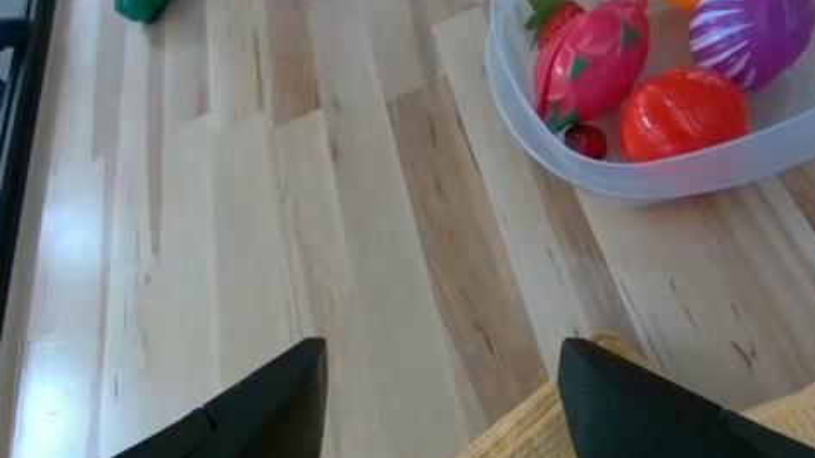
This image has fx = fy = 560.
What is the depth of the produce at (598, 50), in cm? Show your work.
Physical size ≈ 5.5 cm
Endpoints: (537, 56), (649, 46)
Size in pixels = √((649 − 537)² + (56 − 46)²) = 112 px
Depth = focal length × physical size / size in pixels = 560 × 5.5 / 112 = 27.5 cm
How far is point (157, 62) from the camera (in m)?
0.488
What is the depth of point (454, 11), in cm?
39.0
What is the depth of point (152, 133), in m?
0.449
